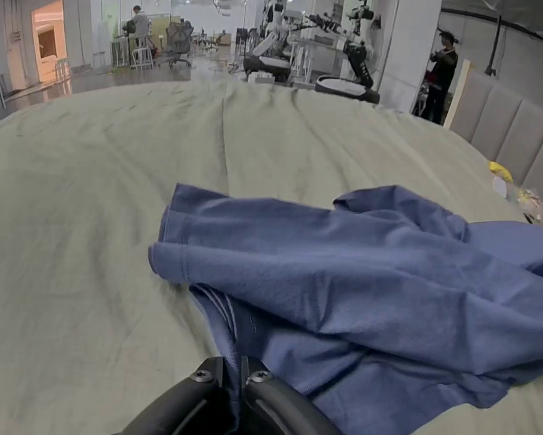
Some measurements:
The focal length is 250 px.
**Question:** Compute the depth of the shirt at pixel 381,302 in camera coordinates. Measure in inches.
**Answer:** 5.7 in or so.

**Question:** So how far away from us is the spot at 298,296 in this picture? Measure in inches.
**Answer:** 5.6 in from the camera.

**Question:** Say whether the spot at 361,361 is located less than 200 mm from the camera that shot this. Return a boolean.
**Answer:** true

